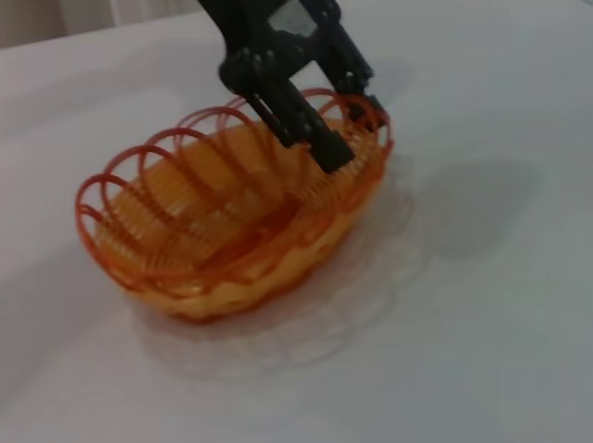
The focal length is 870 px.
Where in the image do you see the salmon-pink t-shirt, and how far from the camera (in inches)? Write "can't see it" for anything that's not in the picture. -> can't see it
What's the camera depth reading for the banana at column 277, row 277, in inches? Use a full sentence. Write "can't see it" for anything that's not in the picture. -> can't see it
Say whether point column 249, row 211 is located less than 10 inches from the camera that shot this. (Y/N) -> N
